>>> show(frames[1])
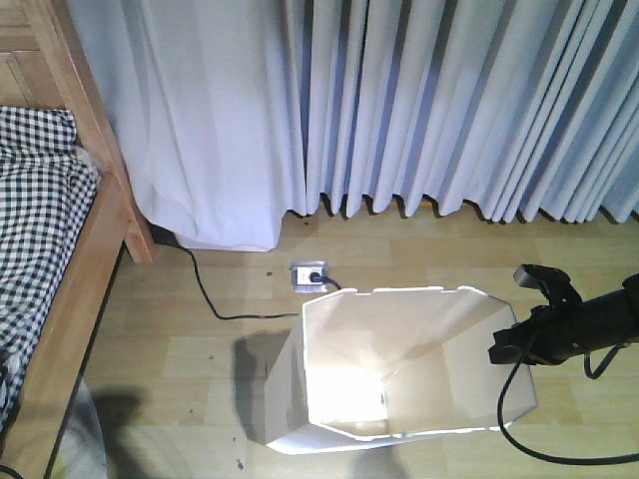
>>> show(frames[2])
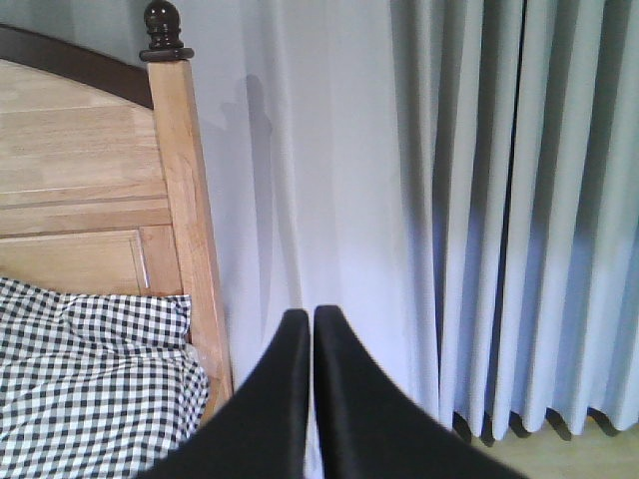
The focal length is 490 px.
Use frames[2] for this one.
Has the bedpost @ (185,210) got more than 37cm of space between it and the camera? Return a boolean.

True

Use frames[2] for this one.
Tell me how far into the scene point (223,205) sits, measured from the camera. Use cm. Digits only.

107.1

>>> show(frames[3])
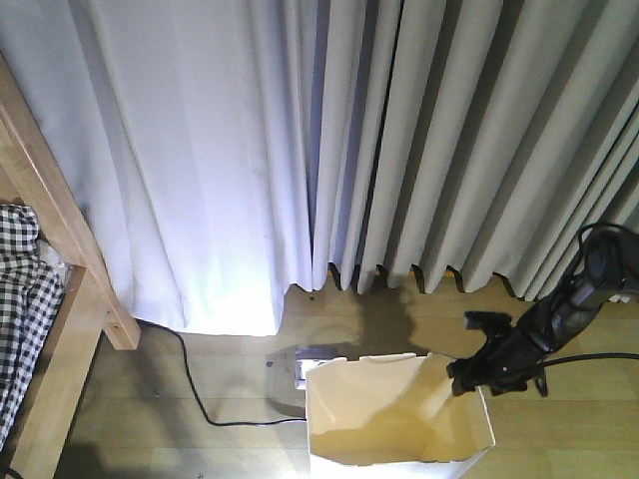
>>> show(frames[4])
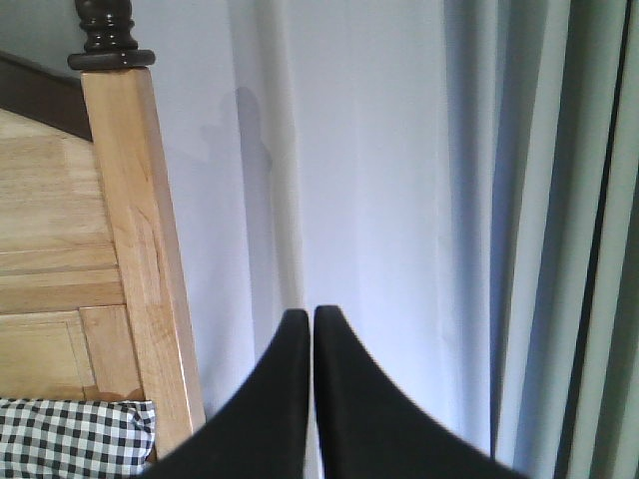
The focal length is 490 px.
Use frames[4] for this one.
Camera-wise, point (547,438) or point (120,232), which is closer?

point (120,232)

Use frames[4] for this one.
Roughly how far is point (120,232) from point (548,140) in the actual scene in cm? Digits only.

64.1

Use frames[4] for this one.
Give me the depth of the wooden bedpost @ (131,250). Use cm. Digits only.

62.6

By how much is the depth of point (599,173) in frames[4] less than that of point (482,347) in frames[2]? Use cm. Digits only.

46.8

